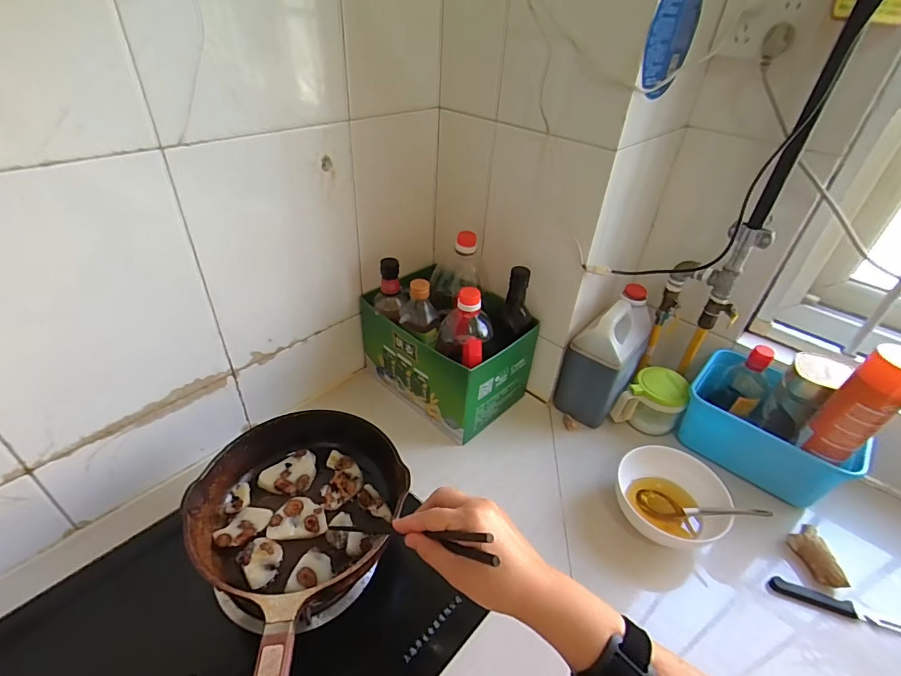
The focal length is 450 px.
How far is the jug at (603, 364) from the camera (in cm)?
78.7
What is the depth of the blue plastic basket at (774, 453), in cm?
73.6
